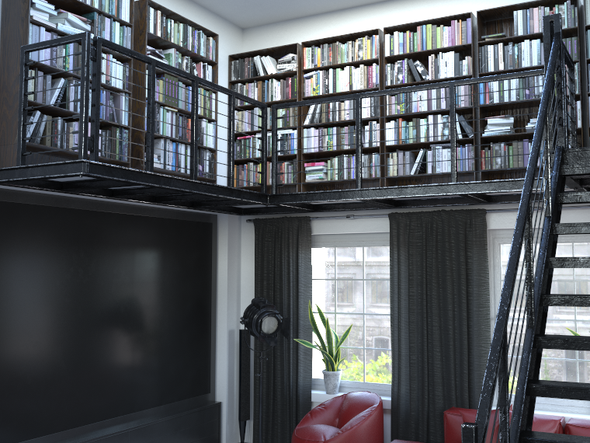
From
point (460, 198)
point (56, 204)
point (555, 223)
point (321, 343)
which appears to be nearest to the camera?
point (555, 223)

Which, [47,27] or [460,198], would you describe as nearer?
[47,27]

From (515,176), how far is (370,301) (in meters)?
1.88

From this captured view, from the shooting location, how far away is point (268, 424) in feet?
23.4

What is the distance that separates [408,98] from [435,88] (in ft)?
2.70

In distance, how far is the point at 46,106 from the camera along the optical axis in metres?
4.97

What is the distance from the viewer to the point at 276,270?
23.6 feet

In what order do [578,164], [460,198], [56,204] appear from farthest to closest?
[460,198] > [56,204] > [578,164]

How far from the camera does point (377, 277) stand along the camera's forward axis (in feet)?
22.6

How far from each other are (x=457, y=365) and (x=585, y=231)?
3035 millimetres

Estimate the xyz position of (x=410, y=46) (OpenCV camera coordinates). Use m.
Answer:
(1.08, -1.65, 6.41)

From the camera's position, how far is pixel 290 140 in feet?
22.9

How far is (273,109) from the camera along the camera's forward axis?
20.8ft

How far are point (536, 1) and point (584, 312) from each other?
2715mm

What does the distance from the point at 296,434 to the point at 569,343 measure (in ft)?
12.1

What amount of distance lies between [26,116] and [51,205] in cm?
96

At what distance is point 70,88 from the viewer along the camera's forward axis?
517 centimetres

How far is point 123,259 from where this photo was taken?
6.14 m

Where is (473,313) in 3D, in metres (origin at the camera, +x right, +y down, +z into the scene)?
(1.60, 0.82, 6.11)

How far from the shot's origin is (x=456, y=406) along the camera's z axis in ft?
20.2

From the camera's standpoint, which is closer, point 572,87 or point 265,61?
point 572,87

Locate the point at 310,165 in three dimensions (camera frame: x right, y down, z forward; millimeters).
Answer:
(160, -563, 6858)
